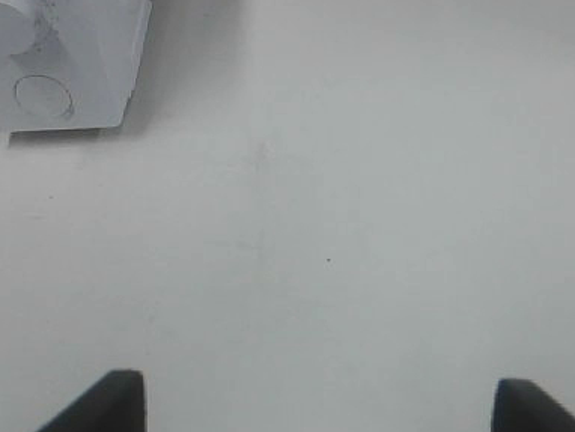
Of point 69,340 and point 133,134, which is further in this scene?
point 133,134

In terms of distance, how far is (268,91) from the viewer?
0.56m

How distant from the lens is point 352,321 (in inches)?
16.58

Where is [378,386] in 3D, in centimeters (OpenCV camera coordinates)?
(4.8, 9.0, 39.2)

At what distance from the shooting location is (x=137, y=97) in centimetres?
56.9

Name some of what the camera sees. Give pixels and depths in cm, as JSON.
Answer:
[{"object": "worktop", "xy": [414, 199], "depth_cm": 48.3}]

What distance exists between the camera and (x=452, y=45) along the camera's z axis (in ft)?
1.94

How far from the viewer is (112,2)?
19.87 inches

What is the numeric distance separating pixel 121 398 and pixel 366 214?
1.255 ft

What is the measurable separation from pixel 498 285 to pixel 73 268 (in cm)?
25.3

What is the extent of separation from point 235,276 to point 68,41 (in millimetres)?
176

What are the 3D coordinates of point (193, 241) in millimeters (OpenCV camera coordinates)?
(-58, 16, 469)

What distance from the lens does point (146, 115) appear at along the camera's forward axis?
554mm

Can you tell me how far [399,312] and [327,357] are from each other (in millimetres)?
50

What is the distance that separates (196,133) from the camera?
538 mm

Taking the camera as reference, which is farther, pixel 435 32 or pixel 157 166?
pixel 435 32

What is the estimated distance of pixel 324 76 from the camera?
1.884 feet

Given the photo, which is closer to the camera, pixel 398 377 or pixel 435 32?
pixel 398 377
